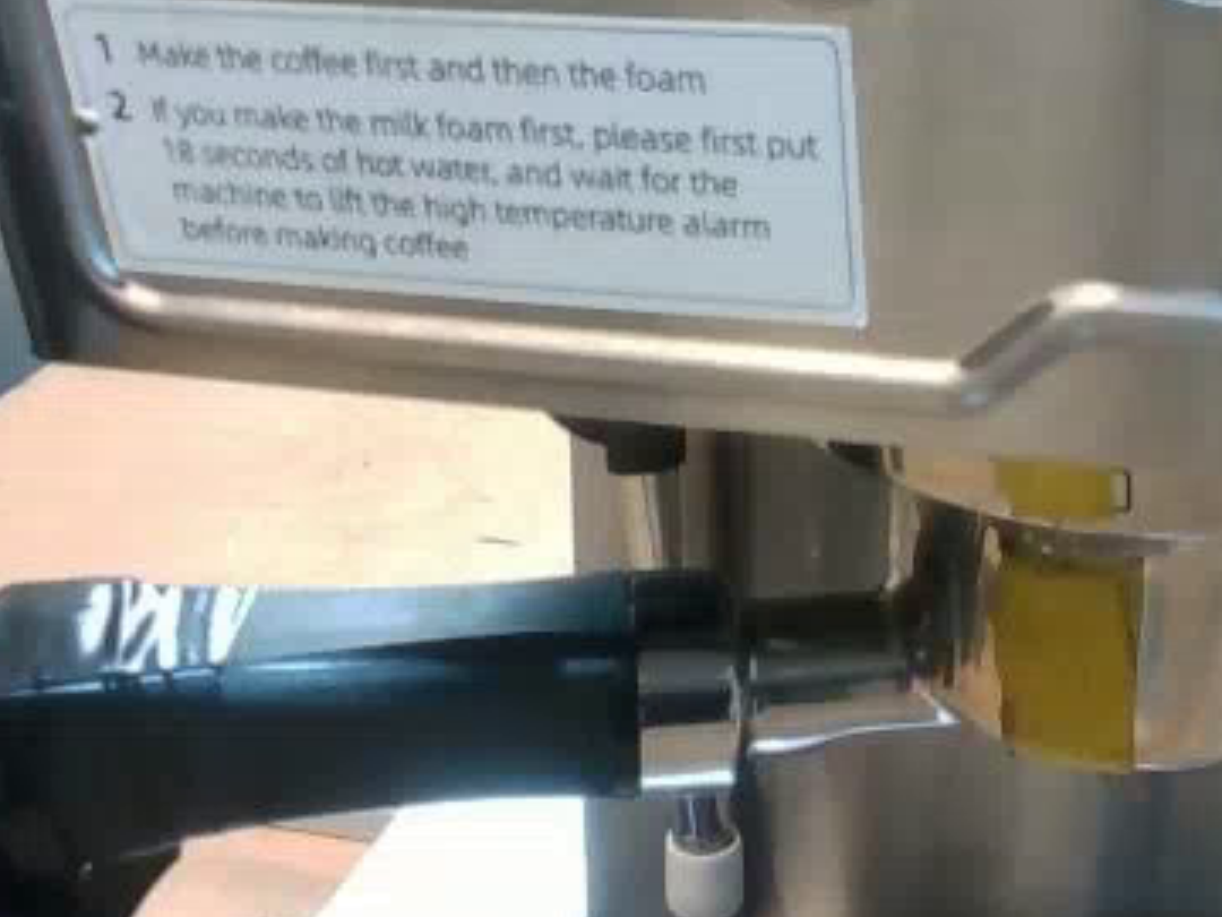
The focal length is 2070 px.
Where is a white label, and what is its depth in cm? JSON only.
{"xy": [429, 154], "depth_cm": 17.2}
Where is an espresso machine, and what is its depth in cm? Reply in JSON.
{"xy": [1189, 256], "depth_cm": 15.8}
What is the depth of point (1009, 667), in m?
0.22
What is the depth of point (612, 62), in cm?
16.3
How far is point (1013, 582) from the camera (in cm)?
21.4
